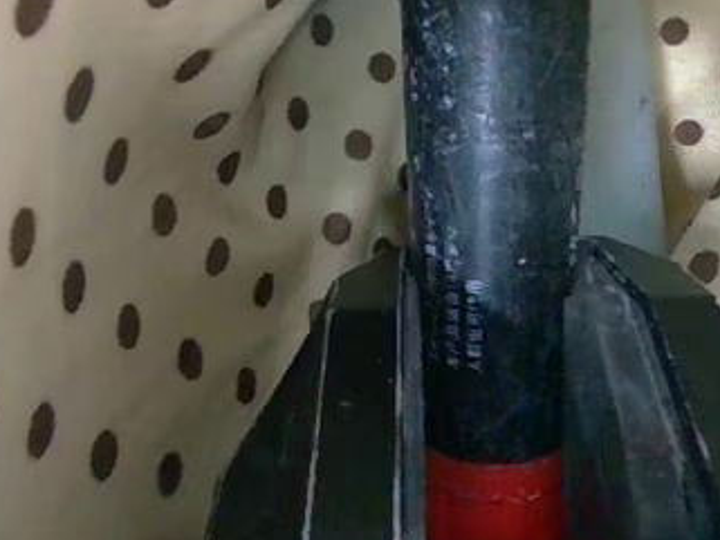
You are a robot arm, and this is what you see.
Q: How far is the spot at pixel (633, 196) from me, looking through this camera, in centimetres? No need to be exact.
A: It's roughly 11 centimetres from the lens.
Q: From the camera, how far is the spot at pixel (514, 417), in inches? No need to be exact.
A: 4 inches or so.
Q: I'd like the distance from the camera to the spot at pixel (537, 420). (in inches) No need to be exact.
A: The depth is 4 inches.
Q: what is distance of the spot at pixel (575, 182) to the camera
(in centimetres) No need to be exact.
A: I'd say 9 centimetres.
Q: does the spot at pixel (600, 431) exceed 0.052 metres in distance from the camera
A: Yes
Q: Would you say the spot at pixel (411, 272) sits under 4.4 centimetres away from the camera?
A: No
